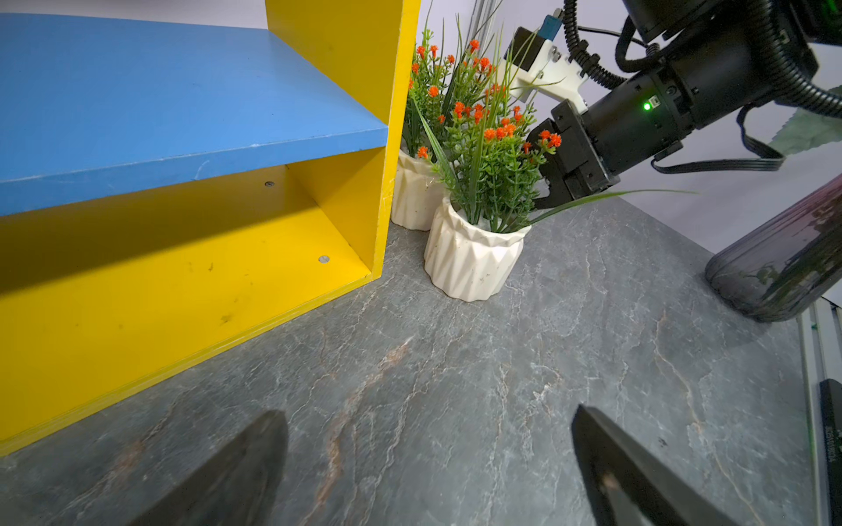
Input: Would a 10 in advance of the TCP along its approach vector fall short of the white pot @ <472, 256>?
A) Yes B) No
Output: B) No
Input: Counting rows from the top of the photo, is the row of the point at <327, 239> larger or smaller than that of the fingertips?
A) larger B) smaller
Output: B) smaller
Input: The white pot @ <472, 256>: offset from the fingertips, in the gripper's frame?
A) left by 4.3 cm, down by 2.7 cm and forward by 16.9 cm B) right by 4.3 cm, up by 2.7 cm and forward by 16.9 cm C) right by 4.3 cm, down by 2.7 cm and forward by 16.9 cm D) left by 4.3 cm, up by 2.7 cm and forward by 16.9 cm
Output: C) right by 4.3 cm, down by 2.7 cm and forward by 16.9 cm
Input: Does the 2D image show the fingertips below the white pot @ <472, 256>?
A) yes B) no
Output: A) yes
